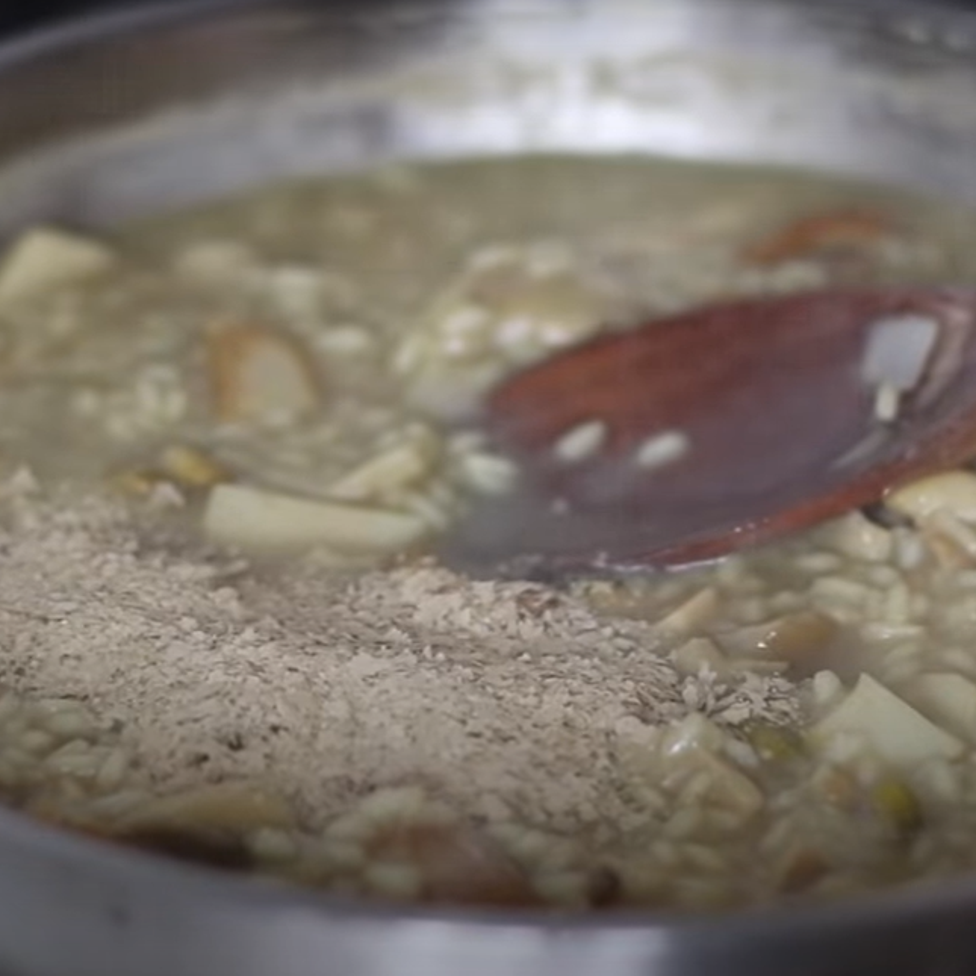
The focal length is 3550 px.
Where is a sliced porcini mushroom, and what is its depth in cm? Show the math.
Pixel: (304, 524)
Opposite edges: (205, 515), (425, 534)
Span in the image = √((425 - 205)² + (534 - 515)²) = 221 px
True span ≈ 3.2 cm
Depth = focal length × true span / span in the image = 3550 × 3.2 / 221 = 51.4 cm
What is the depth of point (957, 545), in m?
0.503
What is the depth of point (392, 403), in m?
0.551
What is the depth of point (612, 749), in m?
0.462
